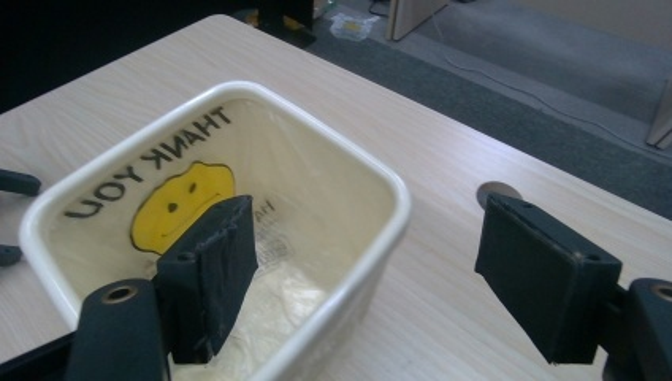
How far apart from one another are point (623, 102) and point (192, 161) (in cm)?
186.6

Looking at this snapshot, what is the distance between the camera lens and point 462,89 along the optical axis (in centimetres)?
150.3

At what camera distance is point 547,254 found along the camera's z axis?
0.071 metres

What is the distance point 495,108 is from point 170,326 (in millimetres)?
1583

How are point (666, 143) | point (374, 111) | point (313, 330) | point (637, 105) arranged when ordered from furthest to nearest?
point (637, 105) > point (666, 143) > point (374, 111) > point (313, 330)

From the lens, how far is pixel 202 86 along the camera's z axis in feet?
1.537

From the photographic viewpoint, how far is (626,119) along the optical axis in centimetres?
140.8

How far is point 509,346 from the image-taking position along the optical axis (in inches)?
10.88

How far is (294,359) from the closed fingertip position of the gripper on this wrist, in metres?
0.068

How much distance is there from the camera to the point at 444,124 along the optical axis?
0.433 m

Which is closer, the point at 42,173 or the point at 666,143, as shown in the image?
the point at 42,173

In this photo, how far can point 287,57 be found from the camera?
1.678 ft

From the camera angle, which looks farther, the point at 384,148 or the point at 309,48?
the point at 309,48

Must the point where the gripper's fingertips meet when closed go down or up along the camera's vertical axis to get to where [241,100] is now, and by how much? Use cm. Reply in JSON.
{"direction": "up", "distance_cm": 7.1}

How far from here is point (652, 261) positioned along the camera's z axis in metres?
0.324

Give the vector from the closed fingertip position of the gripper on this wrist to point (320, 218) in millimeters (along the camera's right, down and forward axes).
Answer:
(-20, 13, 166)

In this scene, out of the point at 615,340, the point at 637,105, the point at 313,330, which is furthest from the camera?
the point at 637,105

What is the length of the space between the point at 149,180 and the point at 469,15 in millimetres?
2114

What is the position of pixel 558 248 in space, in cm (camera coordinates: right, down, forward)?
(4.5, 1.1, 6.9)

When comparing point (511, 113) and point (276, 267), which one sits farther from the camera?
point (511, 113)

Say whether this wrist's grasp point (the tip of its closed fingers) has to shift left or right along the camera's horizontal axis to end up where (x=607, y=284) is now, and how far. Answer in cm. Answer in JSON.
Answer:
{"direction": "right", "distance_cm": 4.3}

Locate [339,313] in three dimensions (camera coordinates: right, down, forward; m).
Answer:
(0.002, 0.054, 0.152)

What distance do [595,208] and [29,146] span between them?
0.633 meters

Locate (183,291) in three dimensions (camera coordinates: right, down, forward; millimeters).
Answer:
(-29, 19, 66)

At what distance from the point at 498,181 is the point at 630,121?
1.482 meters

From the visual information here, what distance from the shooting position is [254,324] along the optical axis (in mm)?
277

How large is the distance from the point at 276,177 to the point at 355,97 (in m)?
0.220
